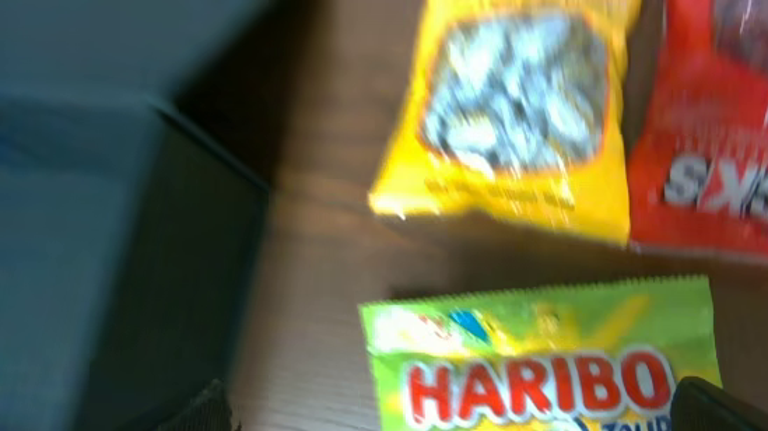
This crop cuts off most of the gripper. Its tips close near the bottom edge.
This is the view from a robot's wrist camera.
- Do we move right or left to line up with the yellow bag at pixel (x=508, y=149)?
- Right
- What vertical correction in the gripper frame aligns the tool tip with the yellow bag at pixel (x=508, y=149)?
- 3.0 centimetres up
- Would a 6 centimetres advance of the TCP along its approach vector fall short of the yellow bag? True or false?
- True
